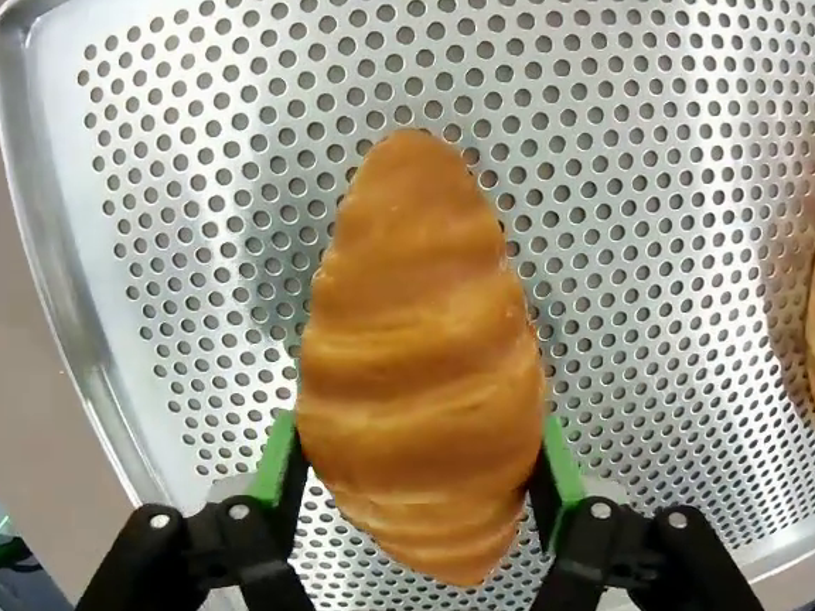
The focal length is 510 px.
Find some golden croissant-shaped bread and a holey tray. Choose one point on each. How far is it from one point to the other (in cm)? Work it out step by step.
Golden croissant-shaped bread: pixel (419, 410), depth ≈ 11.2 cm
Holey tray: pixel (651, 102), depth ≈ 13.2 cm
Offset in the image plane ≈ 10.5 cm
Depth offset = 13.2 − 11.2 = 2.0 cm
Total distance = √(offset in the image plane² + depth offset²) = √(10.5² + 2.0²) = 10.7 cm
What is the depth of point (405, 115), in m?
0.133
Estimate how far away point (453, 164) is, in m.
0.112
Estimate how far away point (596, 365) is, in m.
0.161
